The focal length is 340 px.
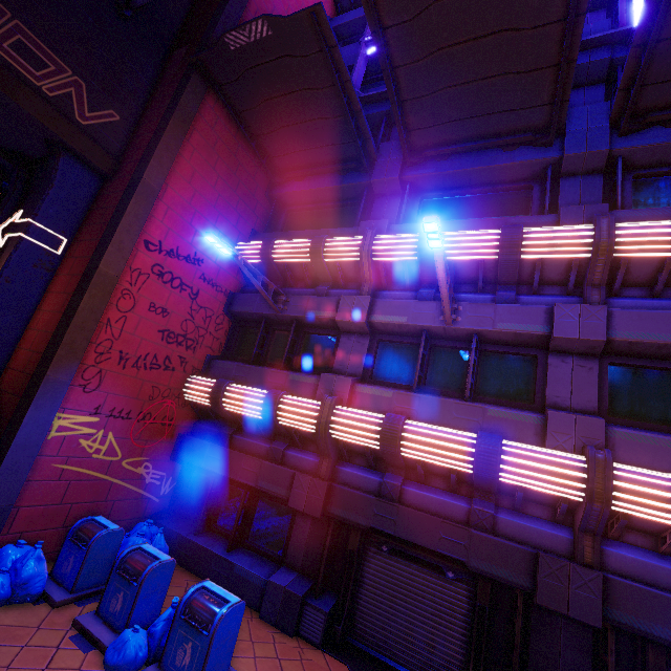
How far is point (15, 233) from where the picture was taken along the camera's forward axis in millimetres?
8195

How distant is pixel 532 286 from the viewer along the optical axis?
790cm

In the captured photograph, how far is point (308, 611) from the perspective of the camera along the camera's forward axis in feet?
22.9

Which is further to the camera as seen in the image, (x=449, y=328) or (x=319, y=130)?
(x=319, y=130)

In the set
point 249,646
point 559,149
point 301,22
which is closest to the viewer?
point 249,646

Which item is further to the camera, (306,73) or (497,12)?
(306,73)

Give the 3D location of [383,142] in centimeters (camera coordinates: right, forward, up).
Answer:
(165, 1162, 670)

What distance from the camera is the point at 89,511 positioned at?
7.93 metres

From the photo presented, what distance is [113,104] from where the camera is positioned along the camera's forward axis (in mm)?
9383

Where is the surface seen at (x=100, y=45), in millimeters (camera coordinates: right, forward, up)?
(-6347, 9047, 7817)

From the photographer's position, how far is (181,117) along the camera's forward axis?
8945mm

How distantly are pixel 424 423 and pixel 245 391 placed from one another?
183 inches

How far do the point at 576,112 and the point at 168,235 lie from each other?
430 inches

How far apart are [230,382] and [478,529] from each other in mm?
6869

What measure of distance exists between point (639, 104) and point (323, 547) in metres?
12.3

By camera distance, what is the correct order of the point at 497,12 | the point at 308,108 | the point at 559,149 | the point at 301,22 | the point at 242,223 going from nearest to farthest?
1. the point at 497,12
2. the point at 301,22
3. the point at 559,149
4. the point at 308,108
5. the point at 242,223

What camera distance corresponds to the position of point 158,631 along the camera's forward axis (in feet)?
17.5

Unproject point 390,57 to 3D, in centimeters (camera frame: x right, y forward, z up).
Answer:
(130, 791, 657)

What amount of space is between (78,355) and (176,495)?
5168 millimetres

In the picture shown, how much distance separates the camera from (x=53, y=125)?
26.5 ft

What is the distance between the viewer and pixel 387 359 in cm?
900

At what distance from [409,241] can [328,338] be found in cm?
354

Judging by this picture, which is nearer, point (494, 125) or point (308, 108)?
point (494, 125)
